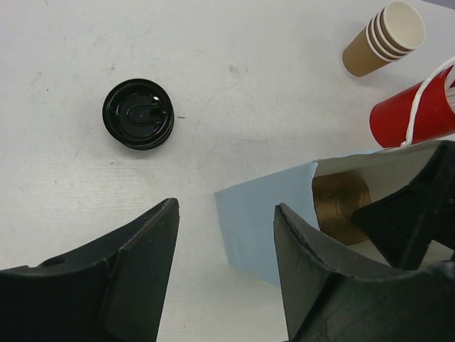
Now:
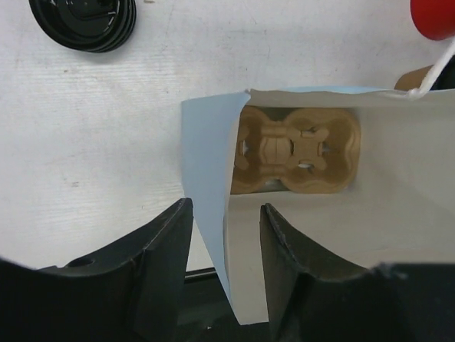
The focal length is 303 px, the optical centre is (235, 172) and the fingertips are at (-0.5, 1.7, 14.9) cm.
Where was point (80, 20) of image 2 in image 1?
[133, 126]
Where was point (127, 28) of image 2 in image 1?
[168, 133]
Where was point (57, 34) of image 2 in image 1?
[117, 133]
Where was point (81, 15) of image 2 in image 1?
[135, 123]
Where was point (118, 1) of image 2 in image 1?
[165, 115]
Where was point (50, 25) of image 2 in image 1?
[112, 126]
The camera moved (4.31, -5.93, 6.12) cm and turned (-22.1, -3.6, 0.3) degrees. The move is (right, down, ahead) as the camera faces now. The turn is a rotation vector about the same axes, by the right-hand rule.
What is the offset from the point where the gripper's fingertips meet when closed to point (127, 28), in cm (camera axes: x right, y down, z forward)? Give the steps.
Match in image 1: (168, 133)
Lens distortion: small
With the camera's turn undone = (168, 133) rotated by (22.1, 3.6, -0.3) degrees = (180, 3)
Disparity in x = 180 − 127 = 53 px
Pixels from centre = 180 − 235 = -55 px
Depth = (focal length × move right − pixels from centre × move ahead) ÷ disparity = (303 × 4.31 − (-55) × 6.12) ÷ 53 = (1305.93 − (-336.6)) ÷ 53 = 1642.53 ÷ 53 = 31.0 cm
Right of the camera ≈ -11.2 cm
Down from the camera ≈ -15.0 cm
From the fingertips = (right, down, depth) − fingertips = (-11.2, -15.0, 31.0) − (-0.5, 1.7, 14.9) = (-10.7, -16.7, 16.1) cm
Between the fingers? no
